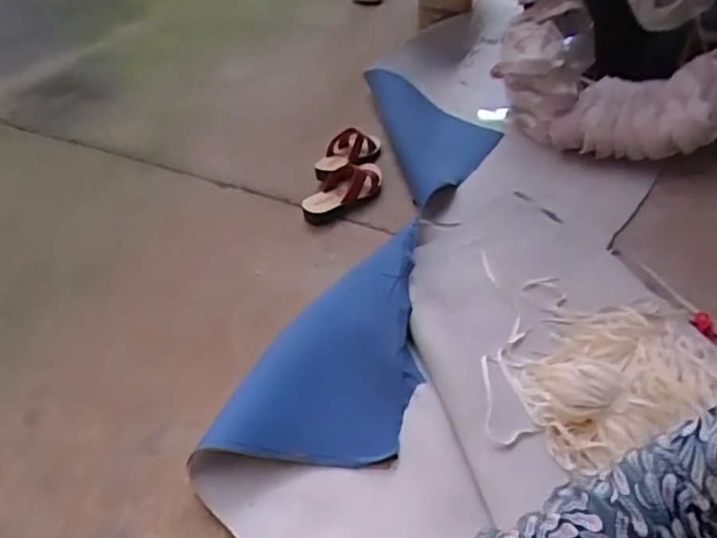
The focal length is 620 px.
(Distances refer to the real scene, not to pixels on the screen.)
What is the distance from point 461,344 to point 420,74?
1021 millimetres

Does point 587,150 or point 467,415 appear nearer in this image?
point 467,415

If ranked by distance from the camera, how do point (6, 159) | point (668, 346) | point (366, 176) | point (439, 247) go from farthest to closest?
point (6, 159), point (366, 176), point (439, 247), point (668, 346)

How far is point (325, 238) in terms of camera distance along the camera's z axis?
1307mm

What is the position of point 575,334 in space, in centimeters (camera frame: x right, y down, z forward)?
(37.0, 11.3, 108.5)

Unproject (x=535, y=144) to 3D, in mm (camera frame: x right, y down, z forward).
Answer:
(434, -307, 1552)

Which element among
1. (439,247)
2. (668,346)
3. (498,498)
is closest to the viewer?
(498,498)

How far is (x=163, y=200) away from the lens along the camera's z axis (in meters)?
1.389

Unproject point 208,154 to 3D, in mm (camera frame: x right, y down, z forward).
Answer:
(-428, -327, 1749)

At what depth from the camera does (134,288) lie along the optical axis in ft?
3.737

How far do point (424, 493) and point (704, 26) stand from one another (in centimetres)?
126.7

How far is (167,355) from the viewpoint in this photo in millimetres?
1067

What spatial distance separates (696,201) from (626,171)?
16.7 cm

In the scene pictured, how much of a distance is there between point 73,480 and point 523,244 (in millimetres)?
941

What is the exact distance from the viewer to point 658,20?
1.421m

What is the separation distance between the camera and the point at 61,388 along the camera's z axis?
3.213 feet

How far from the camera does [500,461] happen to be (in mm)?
885

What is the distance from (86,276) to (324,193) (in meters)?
0.533

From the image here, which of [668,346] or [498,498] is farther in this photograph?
[668,346]

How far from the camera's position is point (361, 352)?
96.5cm

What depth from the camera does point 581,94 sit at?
150.9cm

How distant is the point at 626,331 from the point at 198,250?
0.803m

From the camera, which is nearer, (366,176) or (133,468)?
(133,468)
